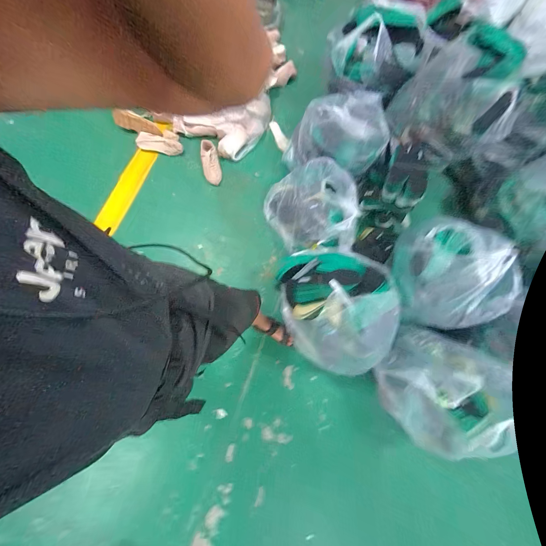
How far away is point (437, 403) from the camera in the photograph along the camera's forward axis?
913 mm

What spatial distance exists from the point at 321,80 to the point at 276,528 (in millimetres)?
2391

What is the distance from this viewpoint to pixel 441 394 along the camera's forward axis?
914mm

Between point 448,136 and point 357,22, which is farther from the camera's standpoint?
point 357,22

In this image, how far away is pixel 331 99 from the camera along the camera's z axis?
1303 millimetres

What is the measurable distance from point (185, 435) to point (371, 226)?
4.612 ft

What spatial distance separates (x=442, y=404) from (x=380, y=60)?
5.494 feet

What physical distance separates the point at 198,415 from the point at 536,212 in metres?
1.891

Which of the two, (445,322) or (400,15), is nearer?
(445,322)

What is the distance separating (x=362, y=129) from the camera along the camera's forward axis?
108.0 cm

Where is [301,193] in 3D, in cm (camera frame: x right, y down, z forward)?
(14.2, -40.3, 119.5)

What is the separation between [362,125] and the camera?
1084 millimetres

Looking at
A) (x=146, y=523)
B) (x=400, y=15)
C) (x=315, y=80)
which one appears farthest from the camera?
(x=315, y=80)

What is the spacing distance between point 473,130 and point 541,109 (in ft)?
1.789

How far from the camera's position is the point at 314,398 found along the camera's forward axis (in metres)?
1.138

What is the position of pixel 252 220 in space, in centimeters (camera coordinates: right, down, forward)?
(-12.4, -31.0, 140.5)

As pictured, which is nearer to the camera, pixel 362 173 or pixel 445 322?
pixel 445 322

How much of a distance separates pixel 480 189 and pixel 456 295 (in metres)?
0.765

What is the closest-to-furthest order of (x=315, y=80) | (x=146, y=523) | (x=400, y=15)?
(x=146, y=523)
(x=400, y=15)
(x=315, y=80)

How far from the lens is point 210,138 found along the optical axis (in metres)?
1.442

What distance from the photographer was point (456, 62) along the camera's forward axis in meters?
1.013

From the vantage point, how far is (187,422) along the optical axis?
1.108 meters

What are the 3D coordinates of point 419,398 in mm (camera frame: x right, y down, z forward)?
(600, 513, 964)
